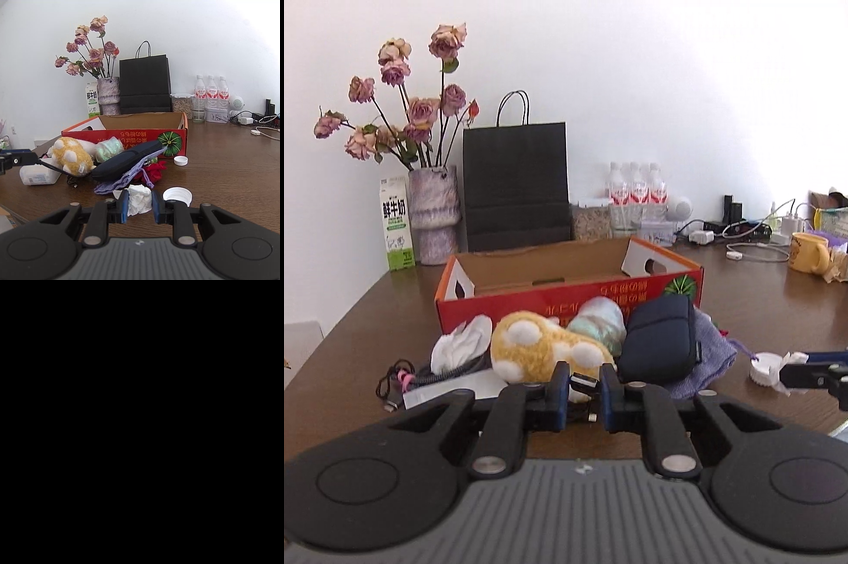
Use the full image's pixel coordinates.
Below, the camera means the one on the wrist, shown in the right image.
Is pixel x=598, y=57 or is pixel x=723, y=262 the farther one from the camera?
Answer:
pixel x=598, y=57
How far into the scene is pixel x=412, y=142, counting from the camera? In cm, please. Round it.
Answer:
64
Is pixel x=741, y=102 nearer to the point the photo was taken from than pixel x=707, y=332? Write 1 for yes and 0 for no.
Answer:
0
Give me the range from the camera to pixel x=833, y=177. In cm, please. Round it.
Answer:
106
How far away does pixel x=802, y=215 sit from the point where this was shot? In cm, please. Round it.
Answer:
107
Kindly provide the distance between pixel x=598, y=57 and pixel x=741, y=102. In cm, please. Round it.
Answer:
53
